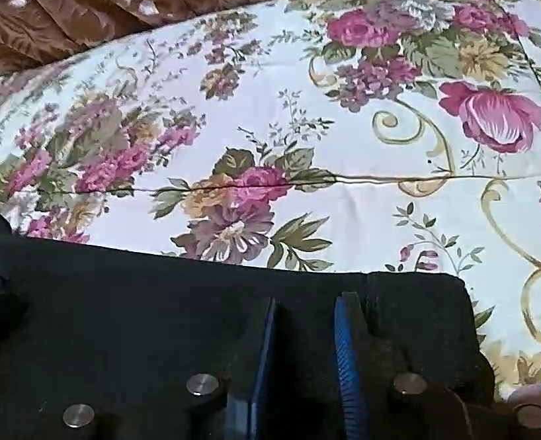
Query: Given the spot at pixel (363, 83) and the spot at pixel (179, 108), return the one closer to the camera.
Result: The spot at pixel (363, 83) is nearer the lens.
Query: Check whether the spot at pixel (251, 195) lies at a greater depth than the spot at pixel (426, 249). Write 1 for yes and 0 for no.
Result: 1
Query: nearer the camera? the spot at pixel (144, 274) or the spot at pixel (360, 377)
Result: the spot at pixel (360, 377)
Query: Let me know the depth of the spot at pixel (509, 315). In cm, please.
Result: About 13.9 centimeters.
Query: What's the straight distance from the spot at pixel (426, 249) over to the spot at pixel (360, 377) (cm)?
Result: My estimate is 10.1 centimeters.
Query: I'd like to know the distance between the spot at pixel (509, 315) and the spot at pixel (144, 274). In cm, please.
Result: Approximately 16.1 centimeters.
